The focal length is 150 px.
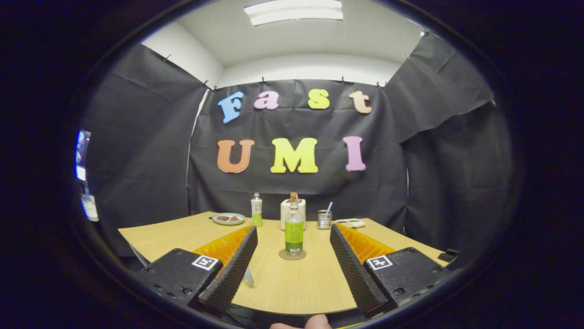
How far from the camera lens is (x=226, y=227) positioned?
24.94 inches

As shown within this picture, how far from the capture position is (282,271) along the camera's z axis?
30.1cm

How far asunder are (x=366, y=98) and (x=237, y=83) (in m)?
1.493

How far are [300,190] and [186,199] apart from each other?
98.3cm

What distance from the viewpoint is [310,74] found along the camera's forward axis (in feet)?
4.449

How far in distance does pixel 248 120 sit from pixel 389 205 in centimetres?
135.3

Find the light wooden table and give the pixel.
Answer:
(292,288)

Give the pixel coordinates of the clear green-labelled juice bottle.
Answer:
(294, 230)

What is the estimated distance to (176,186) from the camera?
894mm

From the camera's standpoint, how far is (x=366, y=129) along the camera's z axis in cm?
101.6

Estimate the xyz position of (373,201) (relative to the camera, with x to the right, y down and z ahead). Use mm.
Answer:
(563, 280, 932)

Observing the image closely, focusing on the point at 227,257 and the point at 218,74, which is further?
the point at 218,74

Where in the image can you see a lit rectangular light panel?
(294, 11)

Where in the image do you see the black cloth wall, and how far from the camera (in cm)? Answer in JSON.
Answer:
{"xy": [296, 183], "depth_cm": 101.2}

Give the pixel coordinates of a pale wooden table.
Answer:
(315, 283)

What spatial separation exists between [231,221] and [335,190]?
0.699 m

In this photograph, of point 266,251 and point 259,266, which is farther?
point 266,251

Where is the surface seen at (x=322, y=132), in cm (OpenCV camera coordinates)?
(20.0, -30.7, 108.1)

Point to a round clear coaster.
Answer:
(292,255)

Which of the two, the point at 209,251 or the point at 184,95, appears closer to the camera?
the point at 209,251

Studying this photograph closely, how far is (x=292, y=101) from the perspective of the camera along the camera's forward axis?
114.7 cm

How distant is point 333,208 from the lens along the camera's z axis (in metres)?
0.963

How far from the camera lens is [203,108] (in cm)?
117.4
